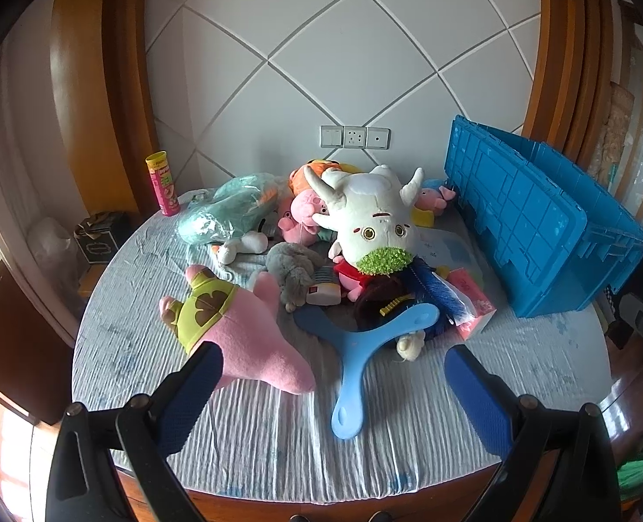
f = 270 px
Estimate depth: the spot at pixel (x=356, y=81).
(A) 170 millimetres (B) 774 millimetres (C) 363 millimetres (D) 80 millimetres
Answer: B
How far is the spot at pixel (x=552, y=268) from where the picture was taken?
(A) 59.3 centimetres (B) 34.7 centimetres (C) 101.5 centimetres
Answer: B
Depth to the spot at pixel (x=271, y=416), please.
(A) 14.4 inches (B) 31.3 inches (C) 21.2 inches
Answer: A
